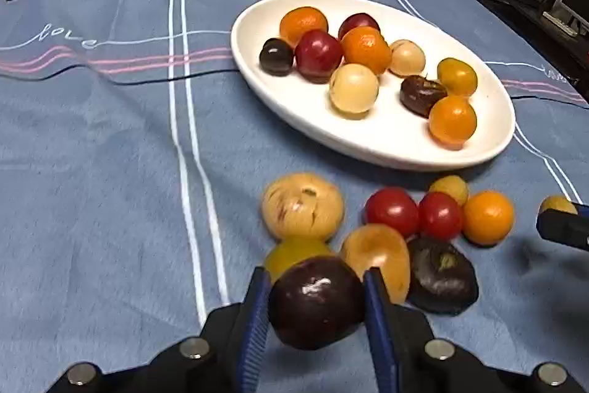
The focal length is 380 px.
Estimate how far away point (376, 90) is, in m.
0.28
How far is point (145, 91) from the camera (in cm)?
26.7
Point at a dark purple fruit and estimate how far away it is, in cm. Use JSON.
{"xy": [316, 299], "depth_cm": 10.6}
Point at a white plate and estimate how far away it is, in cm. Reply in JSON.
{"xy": [392, 137], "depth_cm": 28.0}
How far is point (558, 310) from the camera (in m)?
0.21
